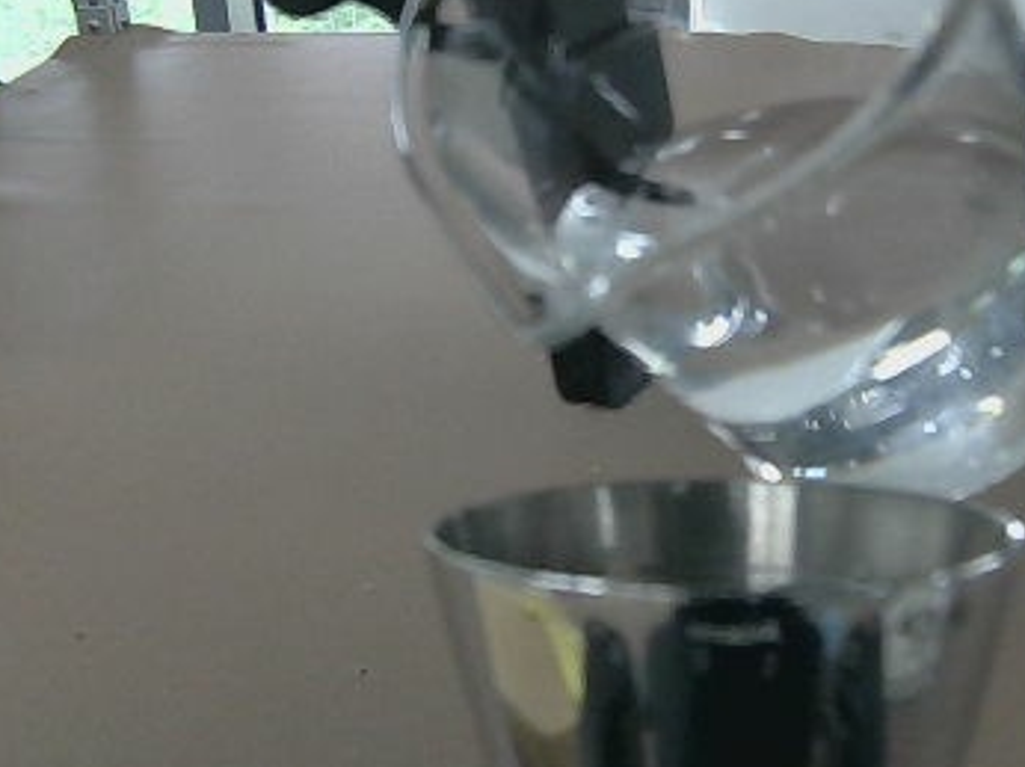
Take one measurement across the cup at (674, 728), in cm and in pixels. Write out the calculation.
Actual size ≈ 3.6 cm
Edge pixels: (481, 728), (970, 728)
Apparent size = 970 - 481 = 489 px
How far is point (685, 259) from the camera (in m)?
0.110
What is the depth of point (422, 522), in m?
0.489
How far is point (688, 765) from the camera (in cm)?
9.4
